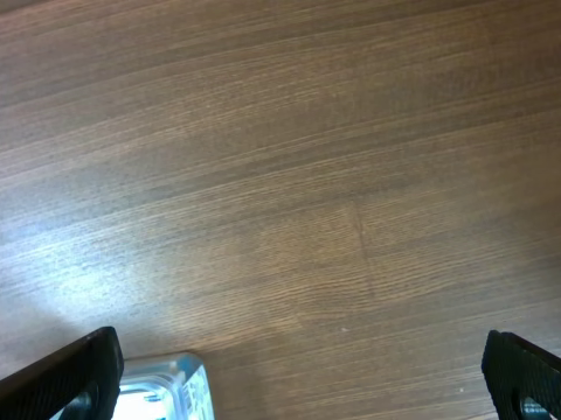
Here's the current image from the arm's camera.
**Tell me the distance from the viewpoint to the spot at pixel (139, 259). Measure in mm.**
Roughly 374 millimeters from the viewpoint.

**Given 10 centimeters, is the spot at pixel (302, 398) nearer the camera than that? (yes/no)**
No.

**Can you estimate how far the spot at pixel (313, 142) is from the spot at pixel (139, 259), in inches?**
Around 7.9 inches.

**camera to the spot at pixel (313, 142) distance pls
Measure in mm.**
Looks like 363 millimeters.

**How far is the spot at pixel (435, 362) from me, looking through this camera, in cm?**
Looks like 33.7 centimeters.

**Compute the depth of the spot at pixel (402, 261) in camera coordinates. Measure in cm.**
34.6 centimeters from the camera.

